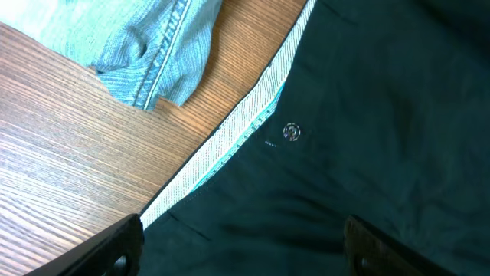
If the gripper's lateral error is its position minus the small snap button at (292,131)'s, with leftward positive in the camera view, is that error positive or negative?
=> Positive.
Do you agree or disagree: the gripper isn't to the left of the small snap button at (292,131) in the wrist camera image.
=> Disagree.
